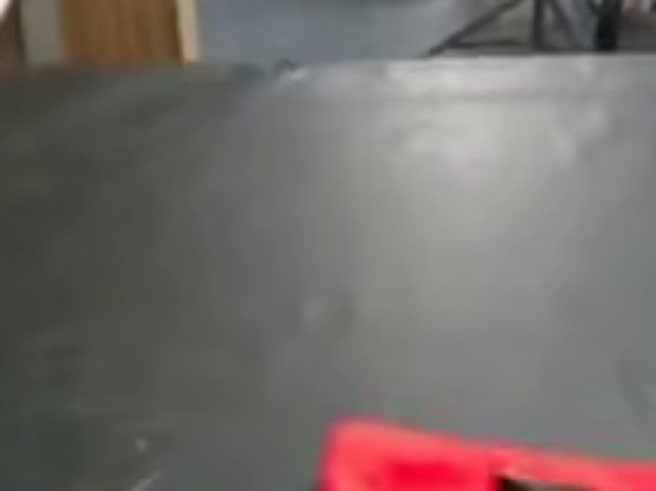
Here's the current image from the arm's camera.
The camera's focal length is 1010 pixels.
Say which is nearer to the lens: the point at column 474, row 193 or the point at column 550, row 428.
The point at column 550, row 428
What distance is the point at column 35, row 157 from the camera at?
About 46.6 cm
The point at column 99, row 382 and the point at column 596, row 86: which of them is farther from the lens?
The point at column 596, row 86
What depth would a depth sensor at the camera report for the point at column 419, row 382?
About 33.9 cm
Tell me the distance from the viewpoint to the point at column 90, row 471.
About 30.2 cm
Between the point at column 419, row 382 and the point at column 550, row 428, what's the distance?
About 4.5 cm
How far does the point at column 99, row 382 sit from the point at column 35, row 157?
About 16.8 cm
Length of the straight line joining the point at column 596, row 86 and the point at column 90, row 471?
About 35.0 cm
